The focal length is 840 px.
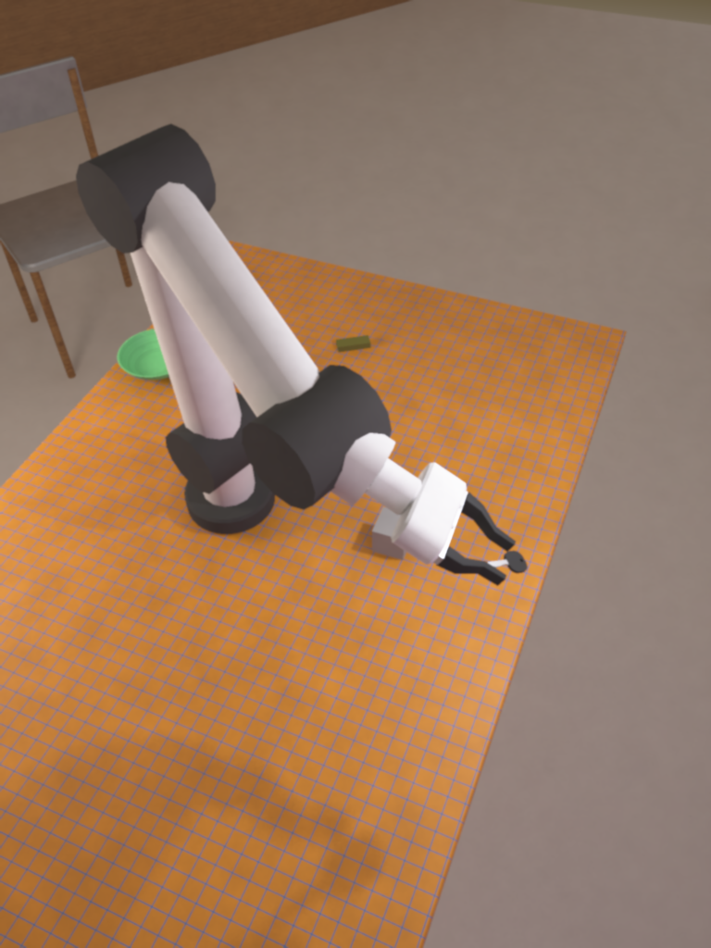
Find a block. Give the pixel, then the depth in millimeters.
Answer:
[353,343], 1552 millimeters

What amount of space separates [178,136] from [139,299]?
2.371m

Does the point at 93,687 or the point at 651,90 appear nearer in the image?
the point at 93,687

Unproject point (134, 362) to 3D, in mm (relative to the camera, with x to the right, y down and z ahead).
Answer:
(-405, -205, 1538)

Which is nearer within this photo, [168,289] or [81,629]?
[168,289]

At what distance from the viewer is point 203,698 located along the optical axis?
1095 mm

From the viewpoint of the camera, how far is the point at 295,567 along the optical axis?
4.039 ft

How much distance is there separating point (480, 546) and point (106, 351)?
6.957 feet

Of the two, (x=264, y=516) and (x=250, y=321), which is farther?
(x=264, y=516)

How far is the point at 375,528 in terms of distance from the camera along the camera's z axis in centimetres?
121.5

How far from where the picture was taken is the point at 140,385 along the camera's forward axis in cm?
150.7

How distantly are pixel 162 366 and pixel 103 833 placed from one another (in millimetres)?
832

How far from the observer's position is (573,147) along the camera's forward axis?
153.98 inches

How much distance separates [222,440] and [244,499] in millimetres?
137

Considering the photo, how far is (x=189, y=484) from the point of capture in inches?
51.11

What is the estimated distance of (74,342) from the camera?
303.3 centimetres

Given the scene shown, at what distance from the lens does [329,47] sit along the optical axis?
4747 millimetres

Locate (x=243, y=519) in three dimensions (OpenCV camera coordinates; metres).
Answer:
(-0.168, 0.069, 1.254)
